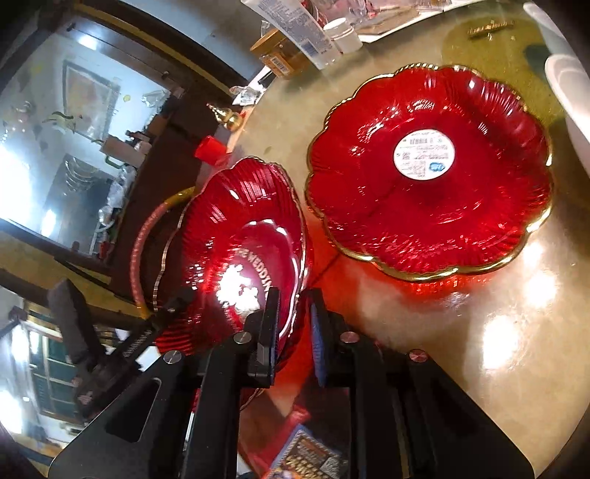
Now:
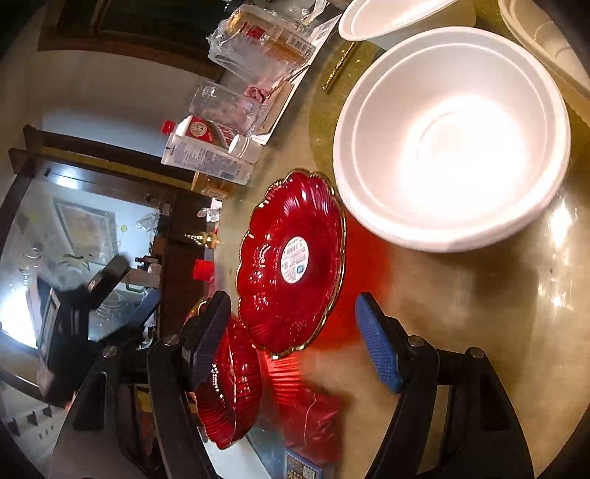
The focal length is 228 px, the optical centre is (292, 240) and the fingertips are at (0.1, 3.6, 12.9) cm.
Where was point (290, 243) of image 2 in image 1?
[417, 133]
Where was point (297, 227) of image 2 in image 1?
[435, 120]
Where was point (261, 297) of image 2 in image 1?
[355, 179]
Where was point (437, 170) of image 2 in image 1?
out of view
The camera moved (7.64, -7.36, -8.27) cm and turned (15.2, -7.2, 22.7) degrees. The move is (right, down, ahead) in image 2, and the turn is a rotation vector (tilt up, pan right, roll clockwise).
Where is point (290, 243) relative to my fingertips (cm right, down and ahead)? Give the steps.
Same point in image 1: (417, 133)
Lens distortion: too large to triangulate
Estimated depth: about 21.9 cm
Right of the camera = (x - centre x) * depth / focal length = (290 - 292) * 21.9 / 228 = -0.2 cm
Down from the camera = (y - centre y) * depth / focal length = (243 - 240) * 21.9 / 228 = 0.3 cm
Offset = (right, down, depth) - fingertips = (-0.2, 0.3, 21.9) - (0.1, 3.6, 12.9) = (-0.3, -3.3, 9.0) cm
Would the fingertips close on that exact spot? no
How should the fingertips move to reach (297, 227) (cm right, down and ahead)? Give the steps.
Same point in image 1: (435, 120)
Lens distortion: too large to triangulate
Estimated depth: about 21.2 cm
Right of the camera = (x - centre x) * depth / focal length = (297 - 292) * 21.2 / 228 = 0.5 cm
Down from the camera = (y - centre y) * depth / focal length = (227 - 240) * 21.2 / 228 = -1.2 cm
Offset = (right, down, depth) - fingertips = (0.5, -1.2, 21.2) - (0.1, 3.6, 12.9) = (0.4, -4.8, 8.3) cm
Would the fingertips close on that exact spot? no
